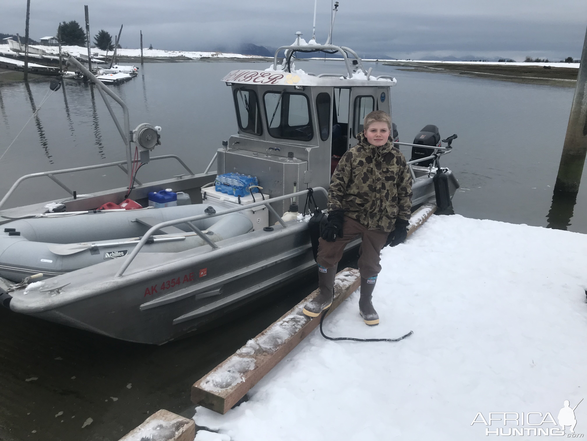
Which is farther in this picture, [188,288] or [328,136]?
[328,136]

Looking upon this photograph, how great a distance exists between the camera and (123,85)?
113 feet

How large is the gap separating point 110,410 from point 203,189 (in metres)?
2.87

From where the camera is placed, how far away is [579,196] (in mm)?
10414

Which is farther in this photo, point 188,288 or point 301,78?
point 301,78

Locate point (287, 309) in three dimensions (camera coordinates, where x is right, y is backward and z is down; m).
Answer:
(-0.07, -4.84, 1.02)

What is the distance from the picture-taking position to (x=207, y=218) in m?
4.33

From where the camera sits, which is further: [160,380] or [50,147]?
[50,147]

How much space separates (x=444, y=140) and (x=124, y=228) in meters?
5.35

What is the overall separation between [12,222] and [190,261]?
188cm

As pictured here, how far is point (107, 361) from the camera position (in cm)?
378

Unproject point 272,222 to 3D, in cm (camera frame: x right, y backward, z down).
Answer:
(-26, -532, 3)

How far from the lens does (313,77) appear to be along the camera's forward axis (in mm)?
4988

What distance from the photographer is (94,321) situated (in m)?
3.17

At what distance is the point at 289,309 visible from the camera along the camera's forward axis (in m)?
4.88

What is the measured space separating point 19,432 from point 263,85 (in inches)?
169

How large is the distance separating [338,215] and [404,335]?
1.12 metres

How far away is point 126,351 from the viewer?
12.7ft

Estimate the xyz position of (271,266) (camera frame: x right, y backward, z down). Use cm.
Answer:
(-23, -439, 48)

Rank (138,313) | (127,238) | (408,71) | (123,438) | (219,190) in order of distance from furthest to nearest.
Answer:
(408,71)
(219,190)
(127,238)
(138,313)
(123,438)

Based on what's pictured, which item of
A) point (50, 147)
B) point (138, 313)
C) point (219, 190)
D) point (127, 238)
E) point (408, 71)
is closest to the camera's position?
point (138, 313)

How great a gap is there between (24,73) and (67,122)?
18045mm

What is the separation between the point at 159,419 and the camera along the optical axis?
7.64 ft
